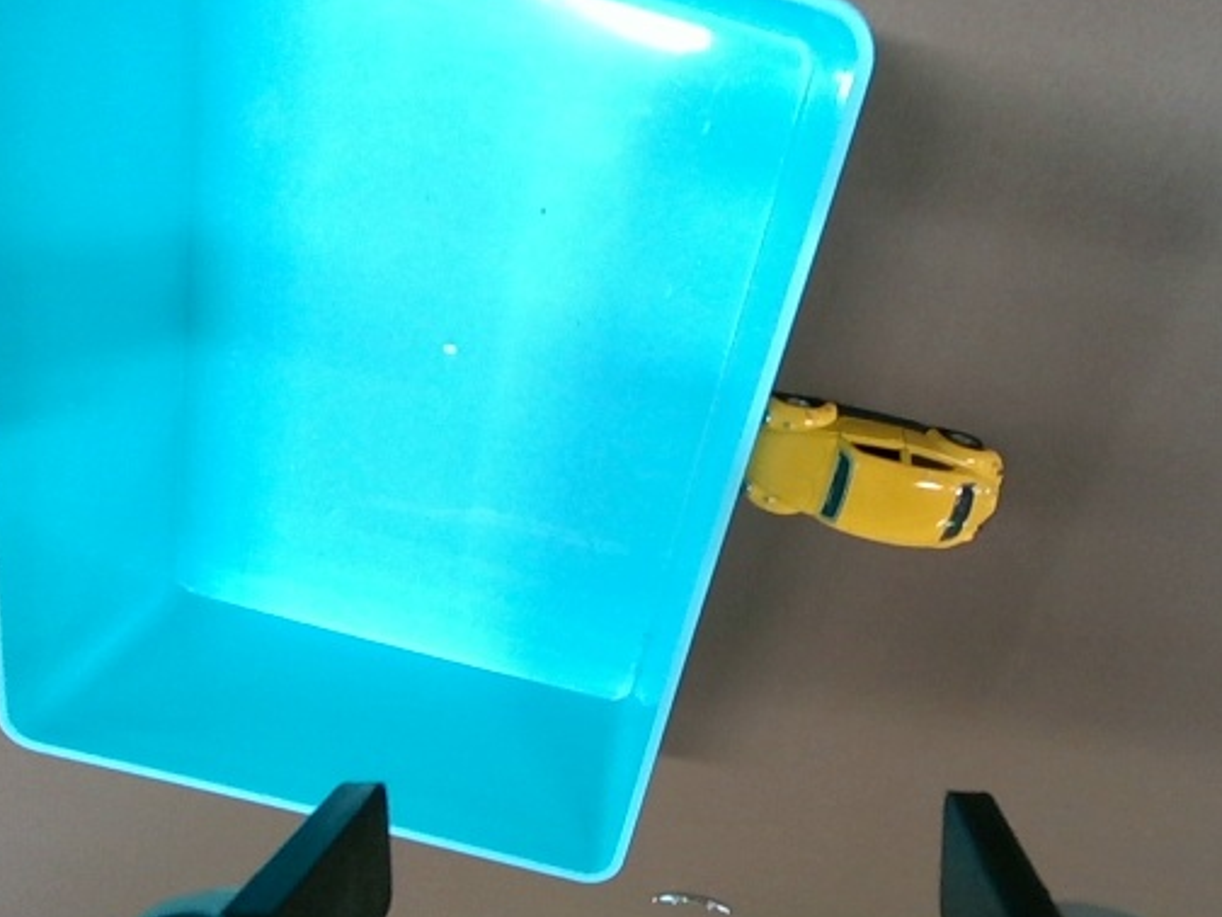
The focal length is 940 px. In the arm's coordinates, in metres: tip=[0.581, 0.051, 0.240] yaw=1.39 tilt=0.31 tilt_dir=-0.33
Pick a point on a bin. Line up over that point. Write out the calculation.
Bin: at (490, 333)
Going straight down, the gripper lands at: (715, 504)
Offset right in the picture: about -0.096 m
Offset up in the picture: about 0.034 m
Picture right, in the arm's axes = (cos(yaw), sin(yaw)) = (cos(1.39), sin(1.39)) = (0.180, 0.984)
Picture up, in the arm's axes = (-sin(yaw), cos(yaw)) = (-0.984, 0.180)
Move = offset right * picture right + offset up * picture up = -0.096 * (0.180, 0.984) + 0.034 * (-0.984, 0.180) = (-0.051, -0.088) m
Goal = tip + move = (0.581, 0.051) + (-0.051, -0.088) = (0.530, -0.037) m
Length of the move = sqrt((-0.051)^2 + (-0.088)^2) = 0.102 m
Lined up before moving (within 0.02 m)? 0.102 >= 0.02, so no
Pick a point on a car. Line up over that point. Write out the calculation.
Car: at (876, 474)
Going straight down, the gripper lands at: (715, 504)
Offset right in the picture: about 0.058 m
Offset up in the picture: about -0.016 m (as if seen from straight overhead; perspective puts the point's pixel above the landing spot)
Picture right, in the arm's axes = (cos(yaw), sin(yaw)) = (cos(1.39), sin(1.39)) = (0.180, 0.984)
Picture up, in the arm's axes = (-sin(yaw), cos(yaw)) = (-0.984, 0.180)
Move = offset right * picture right + offset up * picture up = 0.058 * (0.180, 0.984) + (-0.016) * (-0.984, 0.180) = (0.026, 0.054) m
Goal = tip + move = (0.581, 0.051) + (0.026, 0.054) = (0.607, 0.105) m
Length of the move = sqrt(0.026^2 + 0.054^2) = 0.060 m
Lined up before moving (within 0.02 m)? 0.060 >= 0.02, so no
